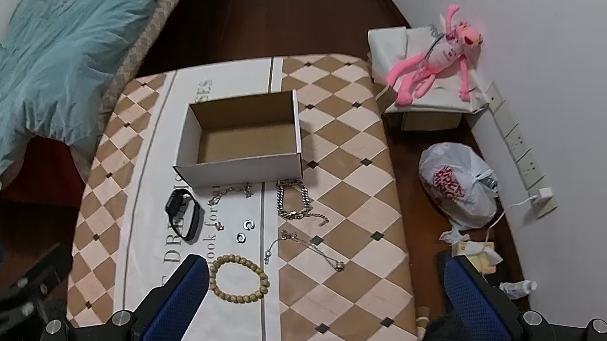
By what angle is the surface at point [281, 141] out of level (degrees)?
~2°
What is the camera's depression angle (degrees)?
~60°
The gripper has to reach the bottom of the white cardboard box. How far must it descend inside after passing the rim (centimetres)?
~6.8 centimetres
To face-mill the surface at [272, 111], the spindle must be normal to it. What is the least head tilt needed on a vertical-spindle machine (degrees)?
~88°
